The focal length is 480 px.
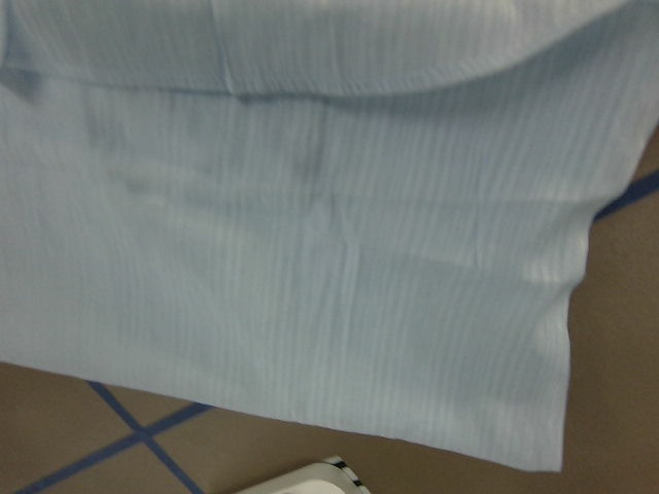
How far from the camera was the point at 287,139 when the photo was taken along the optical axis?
0.864 ft

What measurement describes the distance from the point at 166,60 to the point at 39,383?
27.9 centimetres

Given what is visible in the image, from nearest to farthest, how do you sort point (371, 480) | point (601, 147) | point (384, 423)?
point (601, 147), point (384, 423), point (371, 480)

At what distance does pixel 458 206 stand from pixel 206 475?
0.938 feet

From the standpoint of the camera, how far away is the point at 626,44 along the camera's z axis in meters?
0.22

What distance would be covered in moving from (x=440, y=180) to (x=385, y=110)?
0.05 m

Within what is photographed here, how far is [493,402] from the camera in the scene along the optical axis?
0.957 ft

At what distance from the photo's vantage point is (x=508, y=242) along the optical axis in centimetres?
25.7

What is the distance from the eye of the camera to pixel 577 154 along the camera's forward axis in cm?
23.5

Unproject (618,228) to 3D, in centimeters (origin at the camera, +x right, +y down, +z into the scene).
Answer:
(14.8, -0.8, 24.4)

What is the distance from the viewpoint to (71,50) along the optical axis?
0.27 metres

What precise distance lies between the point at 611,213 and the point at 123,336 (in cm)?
31.7

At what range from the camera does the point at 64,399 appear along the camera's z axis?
1.242ft

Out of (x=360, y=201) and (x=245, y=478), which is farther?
(x=245, y=478)

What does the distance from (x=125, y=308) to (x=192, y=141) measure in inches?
5.18

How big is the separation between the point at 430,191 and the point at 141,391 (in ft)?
0.84

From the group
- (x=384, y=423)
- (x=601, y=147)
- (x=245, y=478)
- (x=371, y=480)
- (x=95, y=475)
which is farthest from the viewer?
(x=95, y=475)

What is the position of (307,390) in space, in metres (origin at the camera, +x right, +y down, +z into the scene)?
(-0.016, 0.097, 0.319)

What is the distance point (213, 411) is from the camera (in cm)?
34.6

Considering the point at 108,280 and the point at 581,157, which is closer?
the point at 581,157

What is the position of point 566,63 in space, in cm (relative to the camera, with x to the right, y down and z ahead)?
(11.1, -8.6, 22.4)

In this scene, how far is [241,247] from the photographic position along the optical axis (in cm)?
29.4

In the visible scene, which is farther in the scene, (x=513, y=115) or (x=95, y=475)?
(x=95, y=475)
